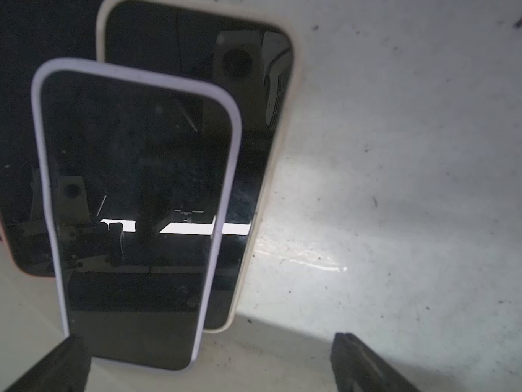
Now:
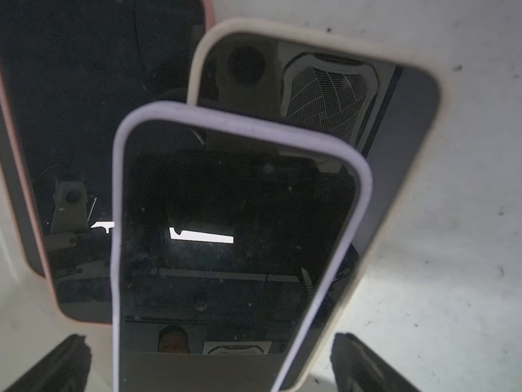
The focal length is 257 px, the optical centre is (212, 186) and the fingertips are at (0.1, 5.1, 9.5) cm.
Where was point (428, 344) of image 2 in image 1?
[331, 274]
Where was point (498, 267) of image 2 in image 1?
[372, 198]
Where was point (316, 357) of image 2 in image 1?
[240, 294]
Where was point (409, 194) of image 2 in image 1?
[296, 139]
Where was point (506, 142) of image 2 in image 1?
[358, 89]
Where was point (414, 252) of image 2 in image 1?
[307, 191]
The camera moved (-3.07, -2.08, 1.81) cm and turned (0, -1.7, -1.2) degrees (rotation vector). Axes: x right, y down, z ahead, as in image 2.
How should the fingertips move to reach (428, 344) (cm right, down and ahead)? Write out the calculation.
Match in image 1: (331, 274)
Lens distortion: small
With the camera's turn undone = (331, 274) rotated by (0, 1.7, 1.2) degrees = (338, 278)
Disparity in x = 338 - 428 = -90 px
Pixels from centre = 338 - 212 = 126 px
Depth = (focal length * move right - pixels from centre * move ahead) / disparity = (257 * (-3.07) - 126 * 1.81) / (-90) = (-788.99 - 228.06) / (-90) = -1017.05 / (-90) = 11.3 cm
Right of the camera ≈ 9.5 cm
Down from the camera ≈ 6.4 cm
Offset = (right, down, depth) - fingertips = (9.5, 6.4, 11.3) - (0.1, 5.1, 9.5) = (9.4, 1.3, 1.8) cm
Is that point where the fingertips would close? no
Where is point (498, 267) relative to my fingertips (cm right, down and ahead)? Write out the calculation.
Match in image 1: (372, 198)
Lens distortion: small
With the camera's turn undone = (372, 198) rotated by (0, 1.7, 1.2) degrees = (382, 202)
Disparity in x = 382 - 498 = -116 px
Pixels from centre = 382 - 212 = 170 px
Depth = (focal length * move right - pixels from centre * move ahead) / disparity = (257 * (-3.07) - 170 * 1.81) / (-116) = (-788.99 - 307.7) / (-116) = -1096.69 / (-116) = 9.5 cm
Right of the camera ≈ 10.6 cm
Down from the camera ≈ 2.8 cm
Offset = (right, down, depth) - fingertips = (10.6, 2.8, 9.5) - (0.1, 5.1, 9.5) = (10.5, -2.3, 0.0) cm
Is that point where the fingertips would close? no
